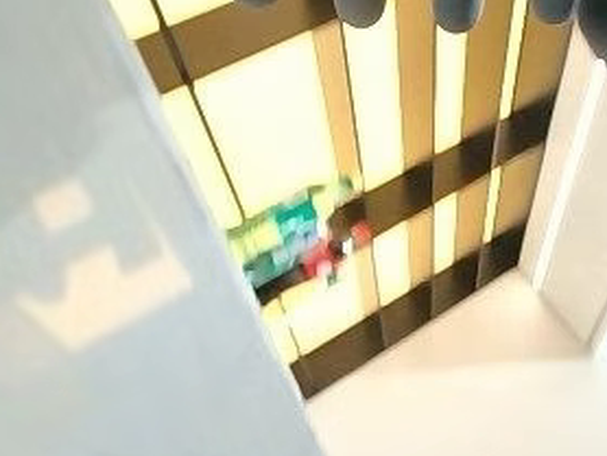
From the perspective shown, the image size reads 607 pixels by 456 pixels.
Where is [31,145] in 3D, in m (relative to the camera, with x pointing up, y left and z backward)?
(0.012, 0.038, -0.101)

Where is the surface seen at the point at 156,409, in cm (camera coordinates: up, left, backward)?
(-3.9, 3.1, -16.0)

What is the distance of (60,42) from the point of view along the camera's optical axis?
9.3 centimetres

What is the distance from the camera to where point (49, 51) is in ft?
0.306

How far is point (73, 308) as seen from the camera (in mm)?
125

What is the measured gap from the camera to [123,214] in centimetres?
12.0

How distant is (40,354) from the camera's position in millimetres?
126

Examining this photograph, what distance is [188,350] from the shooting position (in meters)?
0.154

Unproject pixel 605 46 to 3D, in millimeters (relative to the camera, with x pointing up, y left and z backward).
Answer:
(21, -35, -73)

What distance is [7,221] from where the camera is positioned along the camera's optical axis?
0.351 ft

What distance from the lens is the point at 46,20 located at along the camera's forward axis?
0.297 feet

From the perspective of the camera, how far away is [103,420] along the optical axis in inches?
5.85
